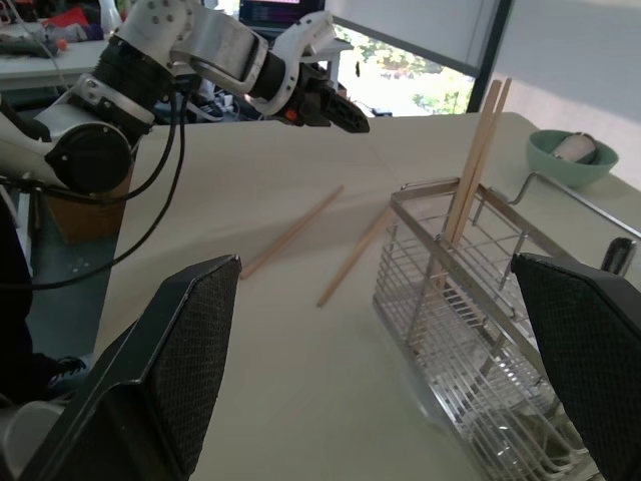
Q1. What's the depth of the point at (411,465) in this frame?
A. 0.284 m
B. 0.429 m
C. 0.648 m
A1. A

Q2. Where along the depth axis is the point at (123,117), counting from the camera?
A. 0.338 m
B. 0.240 m
A2. A

Q3. Find the distance between the point at (411,465) and the point at (596,375).
A. 0.493 m
B. 0.952 m
C. 0.255 m
A3. C

Q4. What's the camera's distance to the point at (563,167)?
A. 0.615 m
B. 0.339 m
A4. A

